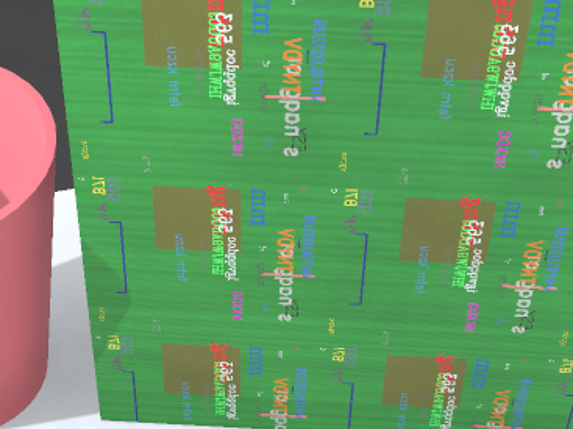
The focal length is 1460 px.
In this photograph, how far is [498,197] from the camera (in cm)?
38.7

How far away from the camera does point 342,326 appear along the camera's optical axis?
16.90 inches

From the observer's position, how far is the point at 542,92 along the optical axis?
360mm

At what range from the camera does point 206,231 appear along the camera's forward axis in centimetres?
40.2

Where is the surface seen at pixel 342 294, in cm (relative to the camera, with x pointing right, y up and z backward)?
(1.6, -2.3, -41.9)

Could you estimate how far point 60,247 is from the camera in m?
0.52

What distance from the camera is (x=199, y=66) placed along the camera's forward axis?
0.36 m

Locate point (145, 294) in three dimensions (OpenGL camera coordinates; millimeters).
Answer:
(-41, -23, -423)

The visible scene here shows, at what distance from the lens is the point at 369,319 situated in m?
0.43

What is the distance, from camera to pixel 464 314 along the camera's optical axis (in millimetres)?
423

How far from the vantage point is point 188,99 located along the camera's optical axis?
36.6 cm

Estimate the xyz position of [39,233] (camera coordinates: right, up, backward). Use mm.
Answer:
(-71, -5, -416)
